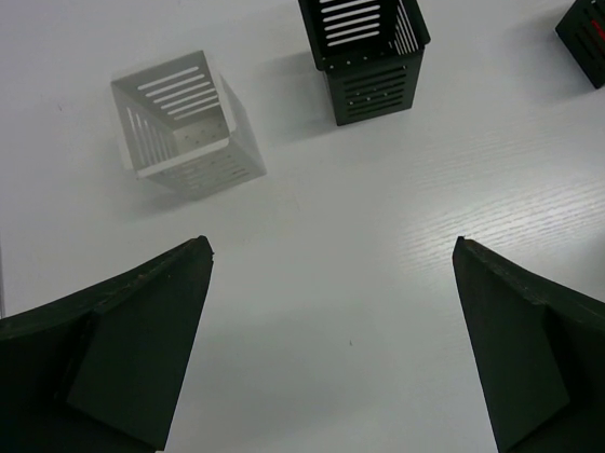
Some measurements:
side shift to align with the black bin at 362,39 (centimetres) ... 2.1 right
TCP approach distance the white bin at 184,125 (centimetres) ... 23.6
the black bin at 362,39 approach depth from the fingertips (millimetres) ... 294
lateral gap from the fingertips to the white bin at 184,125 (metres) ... 0.153 left
